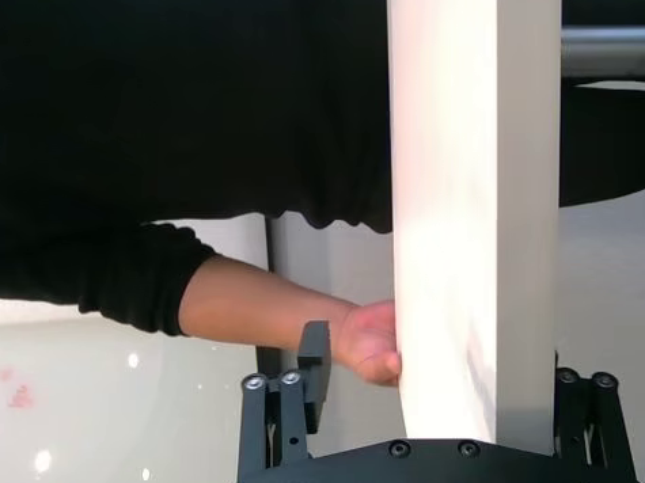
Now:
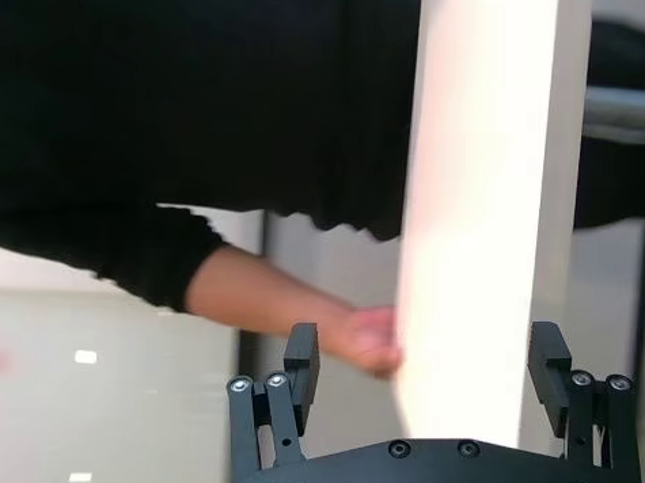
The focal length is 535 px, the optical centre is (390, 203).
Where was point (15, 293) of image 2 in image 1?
[30, 326]
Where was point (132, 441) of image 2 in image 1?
[169, 458]
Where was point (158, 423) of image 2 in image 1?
[192, 438]
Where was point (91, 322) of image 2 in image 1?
[110, 345]
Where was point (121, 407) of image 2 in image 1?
[153, 426]
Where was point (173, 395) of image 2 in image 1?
[203, 409]
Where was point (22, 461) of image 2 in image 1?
out of view
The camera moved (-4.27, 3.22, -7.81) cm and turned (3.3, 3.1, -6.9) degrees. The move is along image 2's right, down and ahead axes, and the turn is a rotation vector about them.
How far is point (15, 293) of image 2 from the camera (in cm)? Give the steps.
In image 1: (30, 326)
Lens distortion: small
With the camera's turn undone = (30, 326) rotated by (-3.3, -3.1, 6.9) degrees = (-34, 316)
Parallax in x = -34 - 15 = -49 px
Pixels from centre = -34 - 390 = -424 px
Depth = (focal length * move right - pixels from centre * move ahead) / parallax = (535 * (-4.27) - (-424) * (-7.81)) / (-49) = (-2284.45 - 3311.44) / (-49) = -5595.89 / (-49) = 114.2 cm
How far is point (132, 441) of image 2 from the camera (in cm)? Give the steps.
In image 1: (169, 458)
Lens distortion: small
With the camera's turn undone = (169, 458) rotated by (-3.3, -3.1, 6.9) degrees = (94, 472)
Parallax in x = 94 - 132 = -38 px
Pixels from centre = 94 - 390 = -296 px
Depth = (focal length * move right - pixels from centre * move ahead) / parallax = (535 * (-4.27) - (-296) * (-7.81)) / (-38) = (-2284.45 - 2311.76) / (-38) = -4596.21 / (-38) = 121.0 cm
